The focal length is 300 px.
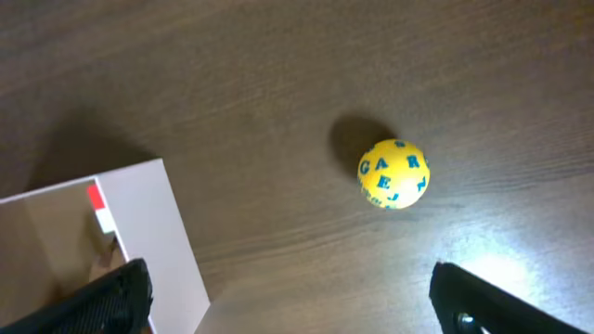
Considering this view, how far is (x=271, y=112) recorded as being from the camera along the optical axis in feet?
1.06

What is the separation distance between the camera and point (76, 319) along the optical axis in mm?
62

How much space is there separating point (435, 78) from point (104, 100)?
0.36 metres

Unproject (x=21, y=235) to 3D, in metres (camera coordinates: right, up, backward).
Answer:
(-0.326, -0.083, -0.357)

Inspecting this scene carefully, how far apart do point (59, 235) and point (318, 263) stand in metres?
0.32

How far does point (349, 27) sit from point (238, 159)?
180mm

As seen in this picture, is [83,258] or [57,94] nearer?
[57,94]

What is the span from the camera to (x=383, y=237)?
0.34 meters

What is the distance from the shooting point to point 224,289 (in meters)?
0.36

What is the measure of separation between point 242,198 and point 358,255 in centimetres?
14.7

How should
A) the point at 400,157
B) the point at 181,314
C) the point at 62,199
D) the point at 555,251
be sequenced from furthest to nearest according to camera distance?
1. the point at 62,199
2. the point at 555,251
3. the point at 181,314
4. the point at 400,157

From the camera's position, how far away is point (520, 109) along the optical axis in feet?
1.00

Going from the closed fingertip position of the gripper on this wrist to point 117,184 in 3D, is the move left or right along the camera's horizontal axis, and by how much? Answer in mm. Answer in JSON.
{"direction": "left", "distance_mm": 153}

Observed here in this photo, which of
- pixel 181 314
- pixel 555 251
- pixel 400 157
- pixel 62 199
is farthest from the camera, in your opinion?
pixel 62 199

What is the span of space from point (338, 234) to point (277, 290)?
0.10 m

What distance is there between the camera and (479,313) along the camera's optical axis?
0.240 feet

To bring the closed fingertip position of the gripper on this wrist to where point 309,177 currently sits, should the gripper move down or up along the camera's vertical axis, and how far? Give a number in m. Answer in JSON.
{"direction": "up", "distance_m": 0.022}

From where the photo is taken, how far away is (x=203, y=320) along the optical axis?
1.206 ft

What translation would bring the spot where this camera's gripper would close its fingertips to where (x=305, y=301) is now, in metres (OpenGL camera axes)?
(0.014, -0.126, -0.260)

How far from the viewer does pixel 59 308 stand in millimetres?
62

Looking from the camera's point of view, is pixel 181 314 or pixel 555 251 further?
pixel 555 251

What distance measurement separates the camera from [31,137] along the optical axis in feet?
1.14

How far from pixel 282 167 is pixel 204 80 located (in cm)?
12.6

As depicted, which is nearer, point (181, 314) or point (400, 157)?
point (400, 157)

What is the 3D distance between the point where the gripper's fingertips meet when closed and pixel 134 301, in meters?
0.05

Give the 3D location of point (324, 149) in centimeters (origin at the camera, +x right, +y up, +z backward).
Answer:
(3.2, 1.7, -32.5)

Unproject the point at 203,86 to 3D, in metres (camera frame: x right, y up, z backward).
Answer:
(-0.097, 0.085, -0.324)
